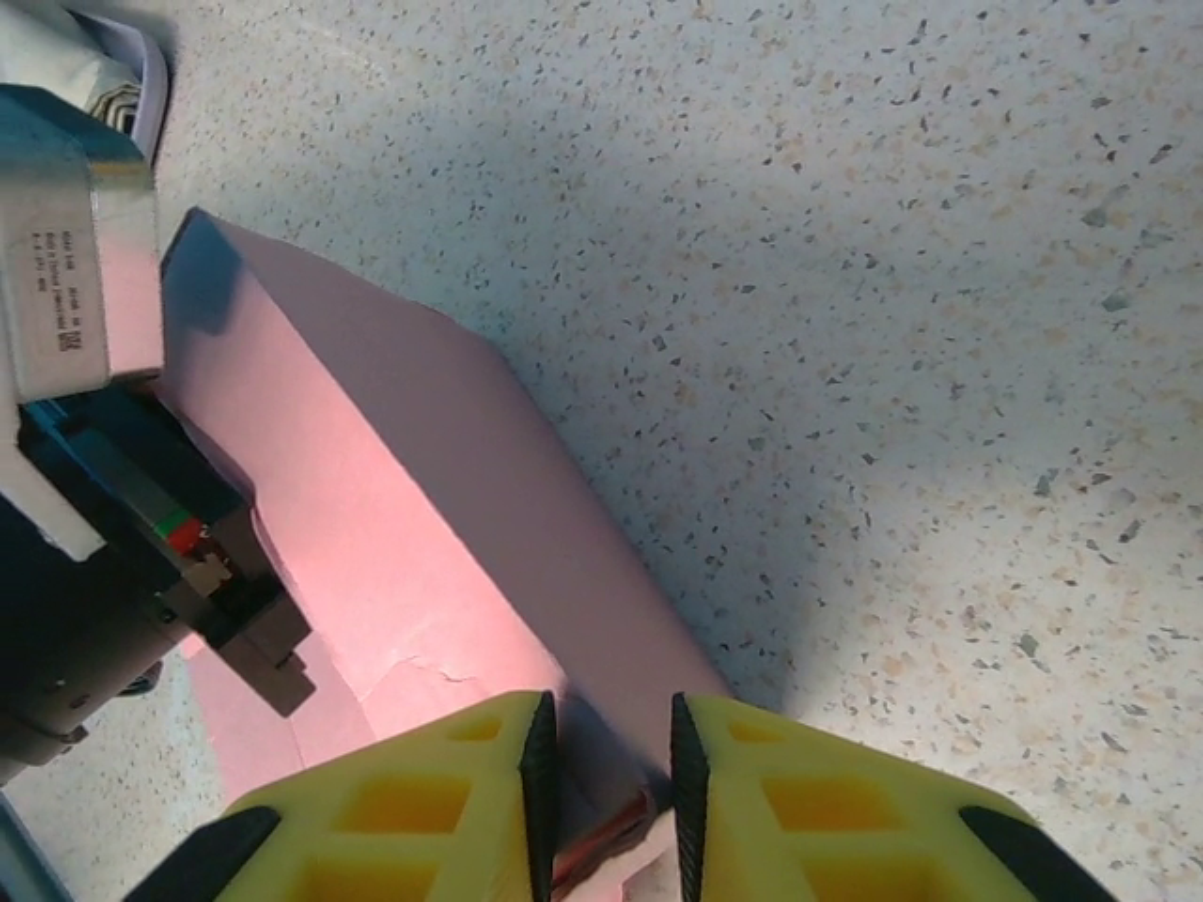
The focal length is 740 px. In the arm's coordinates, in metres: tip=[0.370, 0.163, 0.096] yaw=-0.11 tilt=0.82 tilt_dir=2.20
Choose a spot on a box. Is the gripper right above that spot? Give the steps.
Box: at (397, 510)
Going straight down, the gripper lands at: (636, 724)
Gap right in the image ≈ -0.042 m
Gap up in the image ≈ 0.030 m
Image right, in the arm's axes = (cos(yaw), sin(yaw)) = (cos(-0.11), sin(-0.11)) = (0.994, -0.110)
Image up, in the arm's axes = (-sin(yaw), cos(yaw)) = (0.110, 0.994)
Move = gap right * image right + gap up * image up = -0.042 * (0.994, -0.110) + 0.030 * (0.110, 0.994) = (-0.038, 0.034) m
Goal = tip + move = (0.370, 0.163) + (-0.038, 0.034) = (0.332, 0.197) m
Length of the move = sqrt((-0.038)^2 + 0.034^2) = 0.051 m
Lined up (within 0.02 m)? 0.051 >= 0.02, so no
